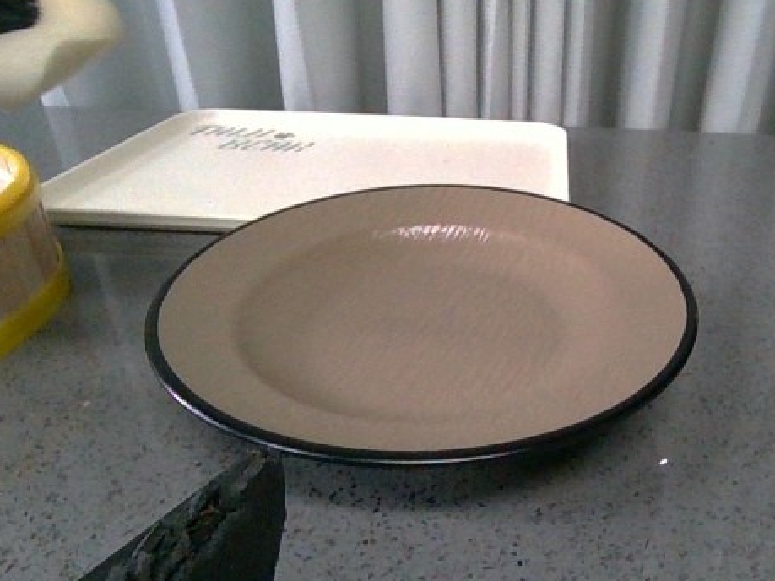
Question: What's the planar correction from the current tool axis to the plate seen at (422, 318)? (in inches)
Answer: 1.6 in left and 3.8 in down

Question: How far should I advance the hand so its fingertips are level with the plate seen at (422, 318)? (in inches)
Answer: about 8.3 in

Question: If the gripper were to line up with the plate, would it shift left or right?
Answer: left

